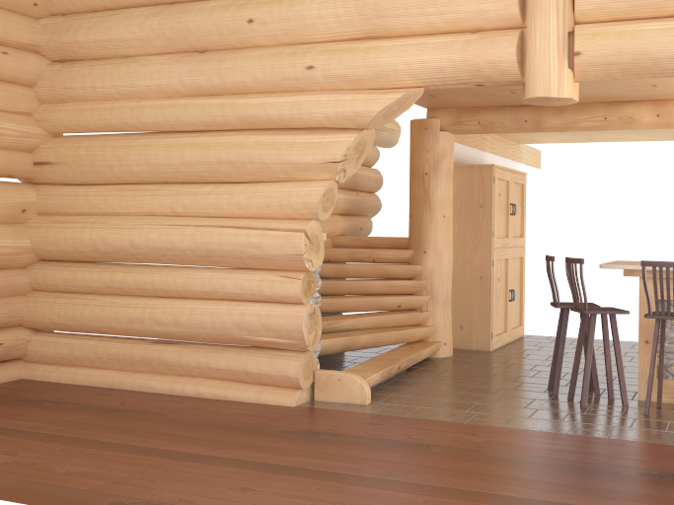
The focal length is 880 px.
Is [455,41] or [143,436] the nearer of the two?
[143,436]

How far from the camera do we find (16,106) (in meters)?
8.76

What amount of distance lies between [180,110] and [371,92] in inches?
76.0

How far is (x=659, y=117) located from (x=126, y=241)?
5836 millimetres

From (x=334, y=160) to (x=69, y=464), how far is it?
329 centimetres

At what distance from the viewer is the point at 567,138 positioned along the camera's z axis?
1380 cm

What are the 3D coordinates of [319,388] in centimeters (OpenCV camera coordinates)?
(-16, 121, 791)

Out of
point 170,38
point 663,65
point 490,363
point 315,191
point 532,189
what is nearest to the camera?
point 663,65

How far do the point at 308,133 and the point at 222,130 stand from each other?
935 mm

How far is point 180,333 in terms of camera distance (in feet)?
27.0

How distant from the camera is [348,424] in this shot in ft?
23.0

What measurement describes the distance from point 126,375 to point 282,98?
9.94ft

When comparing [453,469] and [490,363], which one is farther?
[490,363]

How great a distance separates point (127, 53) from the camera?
28.1ft

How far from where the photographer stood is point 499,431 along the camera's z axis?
680cm

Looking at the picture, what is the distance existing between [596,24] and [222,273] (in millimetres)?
3893

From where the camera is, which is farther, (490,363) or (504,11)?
(490,363)

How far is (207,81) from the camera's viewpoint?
26.4 feet

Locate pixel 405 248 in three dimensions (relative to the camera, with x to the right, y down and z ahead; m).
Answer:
(0.85, -0.06, 10.93)

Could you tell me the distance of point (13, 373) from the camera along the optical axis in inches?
349

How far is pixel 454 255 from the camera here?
11389mm

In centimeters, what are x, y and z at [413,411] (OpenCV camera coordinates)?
(66, 136, 750)

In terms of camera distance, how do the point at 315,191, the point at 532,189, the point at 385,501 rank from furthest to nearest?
1. the point at 532,189
2. the point at 315,191
3. the point at 385,501
